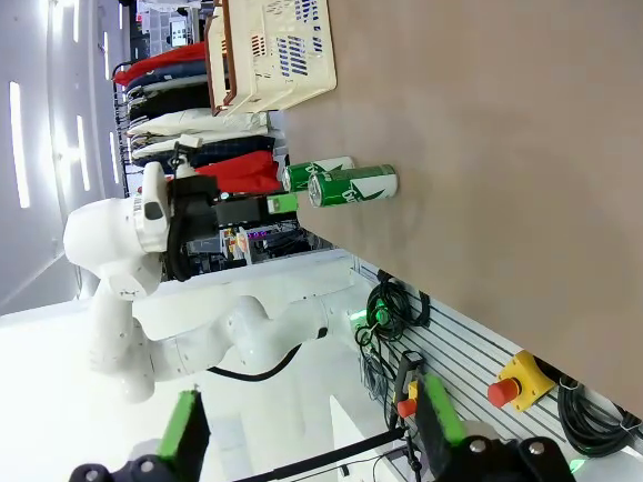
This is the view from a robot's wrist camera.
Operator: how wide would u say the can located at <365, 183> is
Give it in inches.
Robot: ~1.9 in
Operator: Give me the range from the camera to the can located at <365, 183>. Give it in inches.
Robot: ~22.9 in
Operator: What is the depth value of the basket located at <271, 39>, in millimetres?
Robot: ~650 mm
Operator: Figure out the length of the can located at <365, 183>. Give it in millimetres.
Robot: ~136 mm
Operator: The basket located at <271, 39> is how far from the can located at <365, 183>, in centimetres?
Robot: ~34.3 cm
